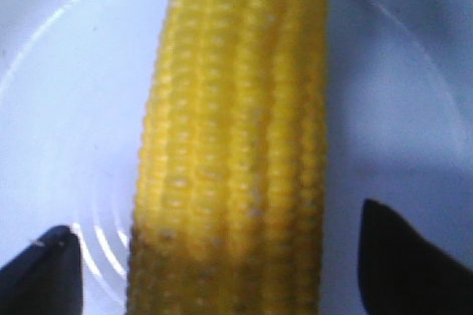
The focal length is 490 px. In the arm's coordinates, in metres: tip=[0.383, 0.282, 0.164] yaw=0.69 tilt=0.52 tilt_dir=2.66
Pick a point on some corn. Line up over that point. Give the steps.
Corn: at (232, 145)
Where the gripper would land: (226, 258)
Gap right in the picture ~ 0.005 m
Gap up in the picture ~ 0.025 m
Picture right, in the arm's axes = (cos(yaw), sin(yaw)) = (cos(0.69), sin(0.69)) = (0.771, 0.637)
Picture up, in the arm's axes = (-sin(yaw), cos(yaw)) = (-0.637, 0.771)
Move = gap right * picture right + gap up * picture up = 0.005 * (0.771, 0.637) + 0.025 * (-0.637, 0.771) = (-0.012, 0.022) m
Target = tip + move = (0.383, 0.282) + (-0.012, 0.022) = (0.371, 0.304) m
Distance to move = sqrt((-0.012)**2 + 0.022**2) = 0.025 m
Lined up before moving (within 0.02 m)? 0.025 >= 0.02, so no
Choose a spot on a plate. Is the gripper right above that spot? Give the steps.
Plate: at (17, 124)
Where the gripper would land: (226, 258)
Gap right in the picture ~ -0.078 m
Gap up in the picture ~ 0.038 m
Picture right, in the arm's axes = (cos(yaw), sin(yaw)) = (cos(0.69), sin(0.69)) = (0.771, 0.637)
Picture up, in the arm's axes = (-sin(yaw), cos(yaw)) = (-0.637, 0.771)
Move = gap right * picture right + gap up * picture up = -0.078 * (0.771, 0.637) + 0.038 * (-0.637, 0.771) = (-0.084, -0.020) m
Target = tip + move = (0.383, 0.282) + (-0.084, -0.020) = (0.299, 0.262) m
Distance to move = sqrt((-0.084)**2 + (-0.020)**2) = 0.086 m
Lined up (within 0.02 m)? 0.086 >= 0.02, so no
